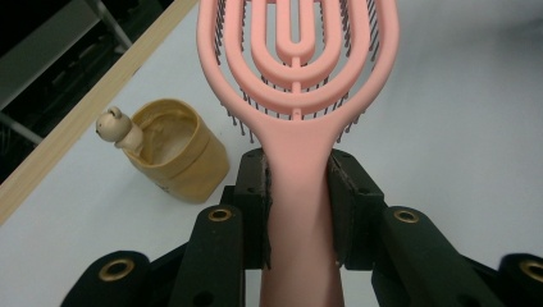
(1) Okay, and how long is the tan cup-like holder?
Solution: Looks like 3.9 inches.
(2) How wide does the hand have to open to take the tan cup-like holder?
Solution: Maybe 2.6 inches.
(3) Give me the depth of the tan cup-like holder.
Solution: The depth is 8.7 inches.
